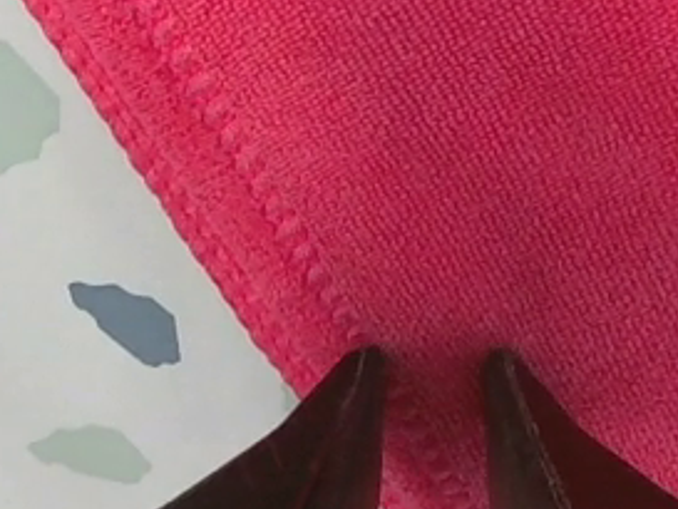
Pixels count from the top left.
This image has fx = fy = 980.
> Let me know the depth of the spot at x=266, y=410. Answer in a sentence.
Its depth is about 16.2 cm.
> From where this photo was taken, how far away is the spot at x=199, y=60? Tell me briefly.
Maybe 13.5 cm.
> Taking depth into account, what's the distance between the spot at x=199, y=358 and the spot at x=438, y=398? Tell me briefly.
About 3.9 cm apart.
